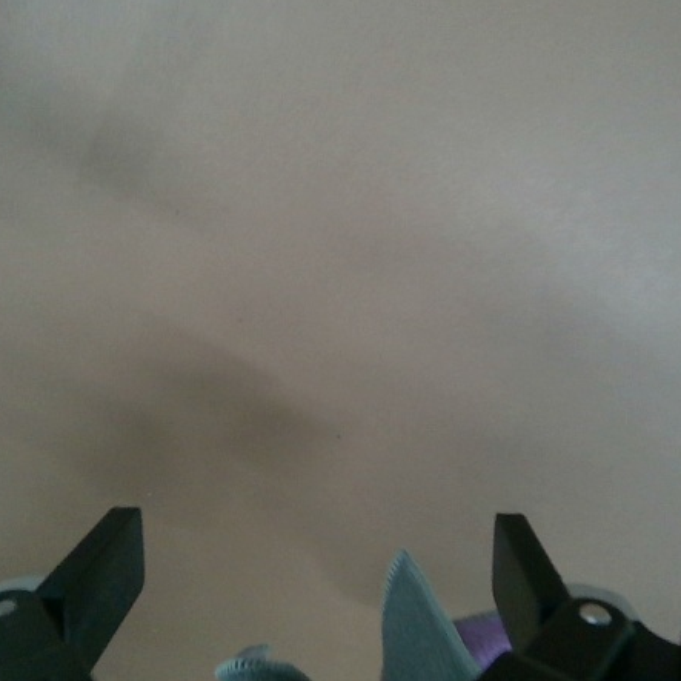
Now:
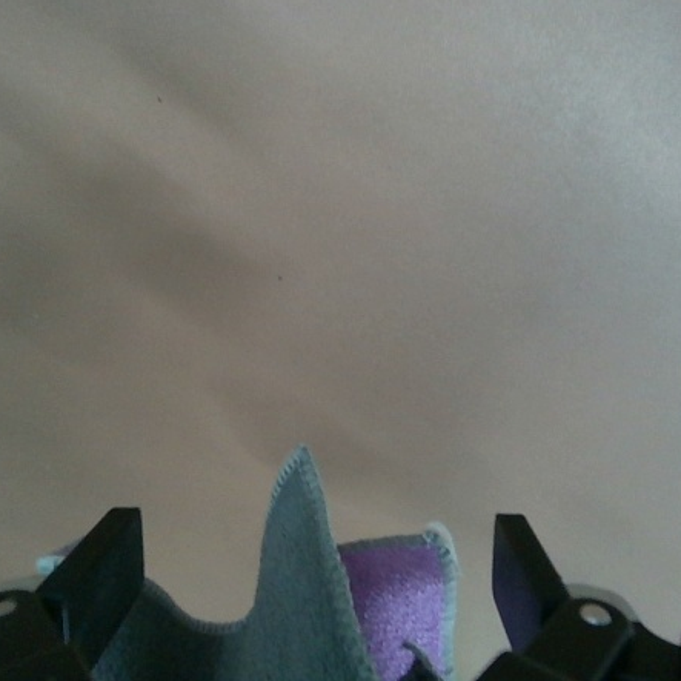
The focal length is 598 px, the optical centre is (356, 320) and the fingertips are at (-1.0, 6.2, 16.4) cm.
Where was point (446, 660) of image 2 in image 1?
out of view
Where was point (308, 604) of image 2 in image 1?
[430, 656]
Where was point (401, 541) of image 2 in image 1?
[486, 616]
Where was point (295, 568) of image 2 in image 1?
[414, 634]
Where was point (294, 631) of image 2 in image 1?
[423, 679]
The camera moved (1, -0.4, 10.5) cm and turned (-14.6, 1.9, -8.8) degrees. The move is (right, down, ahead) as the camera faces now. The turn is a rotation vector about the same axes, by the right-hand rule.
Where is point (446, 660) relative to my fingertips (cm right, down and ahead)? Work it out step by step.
In image 1: out of view, so can't triangulate
Depth by eye ≈ 19.4 cm
Right of the camera ≈ 2.9 cm
Down from the camera ≈ 11.2 cm
Offset = (right, down, depth) - fingertips = (2.9, 11.2, 19.4) - (-1.0, 6.2, 16.4) = (3.9, 5.0, 3.0) cm
Between the fingers? no
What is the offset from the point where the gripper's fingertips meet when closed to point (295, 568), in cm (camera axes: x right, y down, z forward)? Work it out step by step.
In image 1: (414, 634)
Lens distortion: small
Corrected for the turn = (414, 634) rotated by (14.6, -1.9, 8.8) degrees = (356, 462)
Parallax in y = 462 - 568 = -106 px
Pixels from centre = 462 - 320 = 142 px
Depth = (focal length · move down - pixels from centre · move ahead) / parallax = (598 · (-0.4) - 142 · 10.5) / (-106) = (-239.2 - 1491) / (-106) = -1730.2 / (-106) = 16.3 cm
Right of the camera = (x - centre x) · depth / focal length = (295 - 356) · 16.3 / 598 = -1.7 cm
Down from the camera = (y - centre y) · depth / focal length = (568 - 320) · 16.3 / 598 = 6.8 cm
Offset = (right, down, depth) - fingertips = (-1.7, 6.8, 16.3) - (-1.0, 6.2, 16.4) = (-0.7, 0.6, -0.1) cm
Between the fingers? yes
